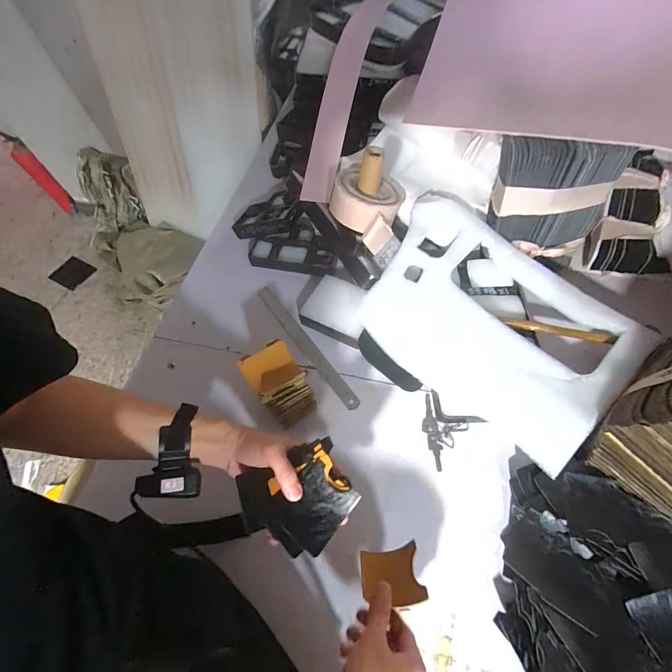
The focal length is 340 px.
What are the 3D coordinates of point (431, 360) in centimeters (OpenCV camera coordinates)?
(17.1, 4.3, 61.4)

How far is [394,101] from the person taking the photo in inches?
29.60

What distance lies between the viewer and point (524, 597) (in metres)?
0.431

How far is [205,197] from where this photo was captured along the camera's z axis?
1.405m

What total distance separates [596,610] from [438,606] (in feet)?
0.605

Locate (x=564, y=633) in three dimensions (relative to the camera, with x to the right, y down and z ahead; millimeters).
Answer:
(269, 351, 404)

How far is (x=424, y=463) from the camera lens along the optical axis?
536mm

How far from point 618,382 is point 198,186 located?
4.868 ft

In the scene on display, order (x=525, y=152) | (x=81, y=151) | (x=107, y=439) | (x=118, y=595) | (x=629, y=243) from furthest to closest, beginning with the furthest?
1. (x=81, y=151)
2. (x=629, y=243)
3. (x=525, y=152)
4. (x=107, y=439)
5. (x=118, y=595)

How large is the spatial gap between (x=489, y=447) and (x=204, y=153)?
1347 millimetres

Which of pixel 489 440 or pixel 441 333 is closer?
pixel 489 440

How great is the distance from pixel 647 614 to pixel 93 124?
2196 millimetres

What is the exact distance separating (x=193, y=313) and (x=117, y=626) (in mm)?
532

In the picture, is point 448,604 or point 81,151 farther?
point 81,151

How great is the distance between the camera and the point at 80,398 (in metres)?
0.380

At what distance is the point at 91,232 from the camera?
6.399ft

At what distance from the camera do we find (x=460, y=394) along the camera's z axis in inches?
23.02

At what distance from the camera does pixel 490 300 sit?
0.657 metres

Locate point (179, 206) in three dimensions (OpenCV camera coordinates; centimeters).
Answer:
(-68.8, -57.0, 150.9)

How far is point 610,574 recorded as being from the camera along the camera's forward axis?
429 mm

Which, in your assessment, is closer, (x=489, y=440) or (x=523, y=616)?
(x=523, y=616)

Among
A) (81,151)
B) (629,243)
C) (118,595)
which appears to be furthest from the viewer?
(81,151)

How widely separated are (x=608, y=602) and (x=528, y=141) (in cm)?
62.1
